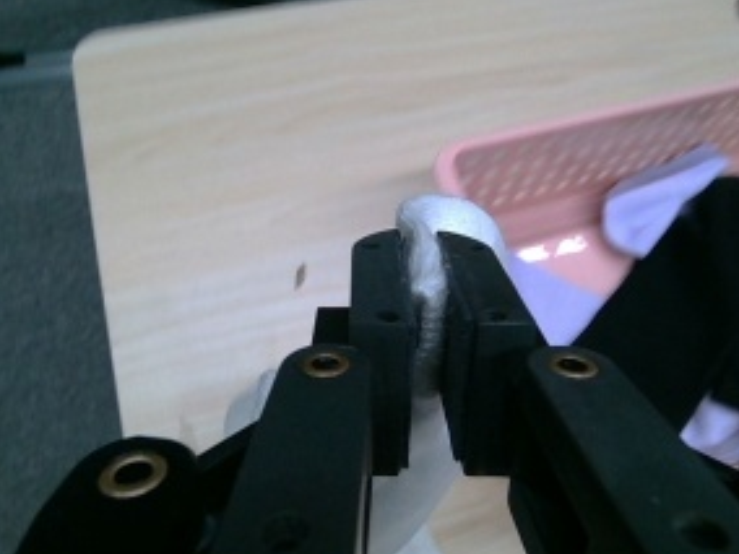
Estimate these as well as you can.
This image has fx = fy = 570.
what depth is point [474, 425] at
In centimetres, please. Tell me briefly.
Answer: Roughly 8.5cm from the viewpoint.
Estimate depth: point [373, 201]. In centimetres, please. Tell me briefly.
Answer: About 36.5cm.
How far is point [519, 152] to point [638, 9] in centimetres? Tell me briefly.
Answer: Close to 26.1cm.
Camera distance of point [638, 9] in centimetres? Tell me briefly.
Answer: Looks like 45.9cm.
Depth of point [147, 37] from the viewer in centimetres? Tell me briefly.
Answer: Roughly 40.6cm from the viewpoint.
